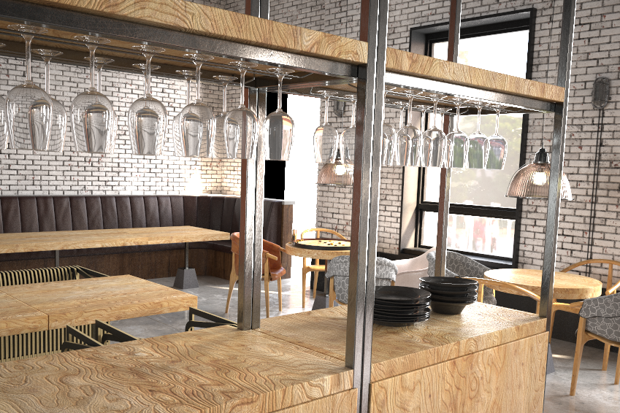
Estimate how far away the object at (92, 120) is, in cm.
186.0
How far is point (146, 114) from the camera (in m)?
1.91
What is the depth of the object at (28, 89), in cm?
145.2
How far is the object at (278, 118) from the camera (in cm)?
194.4
